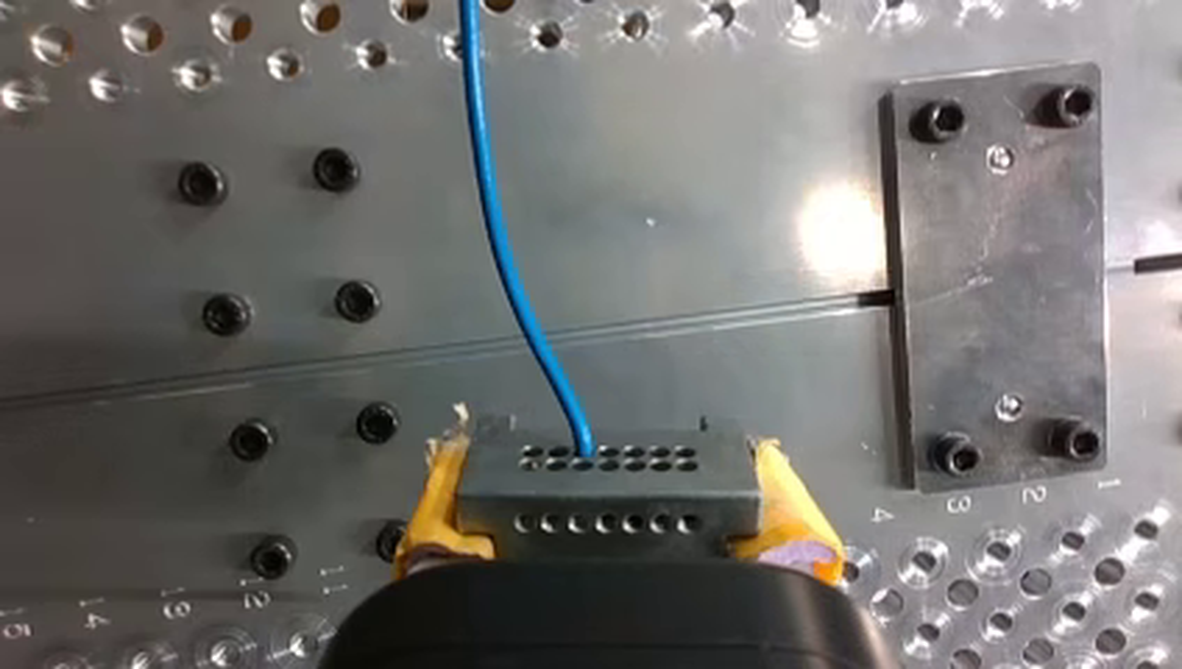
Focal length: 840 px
the bolted black plate @ <996, 190> width across (centimetres):
5.0
the bolted black plate @ <996, 190> longest visible dimension (centimetres):
9.8
